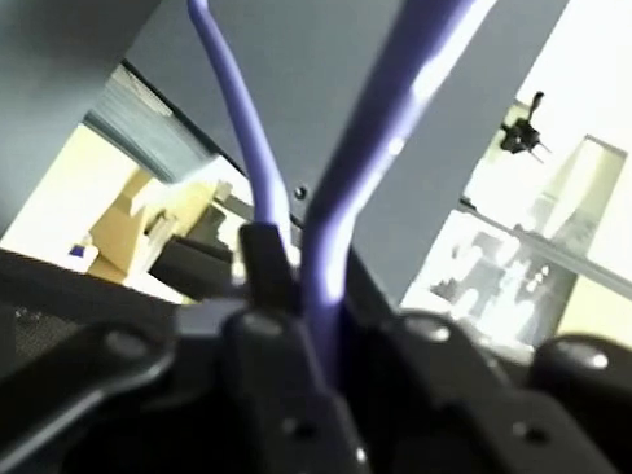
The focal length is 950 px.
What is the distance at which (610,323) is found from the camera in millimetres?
5093

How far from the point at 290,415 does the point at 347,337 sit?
0.142ft

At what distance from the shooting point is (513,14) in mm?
796

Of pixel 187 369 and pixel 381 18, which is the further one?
pixel 381 18

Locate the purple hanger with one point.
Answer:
(442, 12)

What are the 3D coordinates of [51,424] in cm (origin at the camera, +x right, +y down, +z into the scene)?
(-2.9, 2.1, 10.2)

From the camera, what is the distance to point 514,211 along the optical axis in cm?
489.0

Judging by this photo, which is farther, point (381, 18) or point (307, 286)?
point (381, 18)

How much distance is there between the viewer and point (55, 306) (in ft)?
1.952

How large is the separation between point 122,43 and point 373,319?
0.437 metres

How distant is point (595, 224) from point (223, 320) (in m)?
4.875

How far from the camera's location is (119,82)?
58.7 centimetres

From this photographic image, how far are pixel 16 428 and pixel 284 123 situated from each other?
564 millimetres

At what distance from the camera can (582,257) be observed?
489.6 centimetres

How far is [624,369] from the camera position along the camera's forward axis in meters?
0.128

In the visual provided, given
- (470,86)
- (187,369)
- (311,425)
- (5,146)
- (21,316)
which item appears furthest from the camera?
(470,86)

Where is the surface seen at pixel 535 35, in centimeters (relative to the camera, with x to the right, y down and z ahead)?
(17.3, -16.4, 81.3)

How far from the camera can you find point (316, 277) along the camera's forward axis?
0.474 feet
